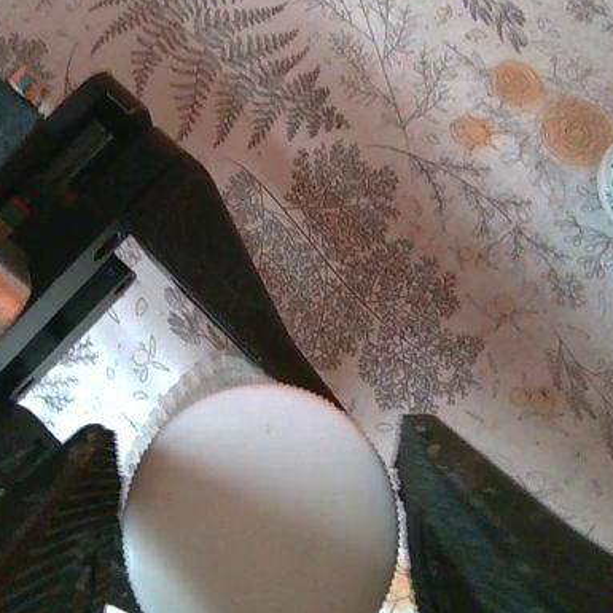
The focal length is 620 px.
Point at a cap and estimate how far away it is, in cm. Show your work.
Pixel: (260, 507)
Opposite edges: (128, 500), (394, 500)
Size in the image = 394 - 128 = 266 px
Physical size ≈ 3.8 cm
Depth = focal length · physical size / size in the image = 620 · 3.8 / 266 = 8.9 cm
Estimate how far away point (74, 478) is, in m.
0.073
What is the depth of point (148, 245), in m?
0.131
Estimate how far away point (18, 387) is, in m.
0.168
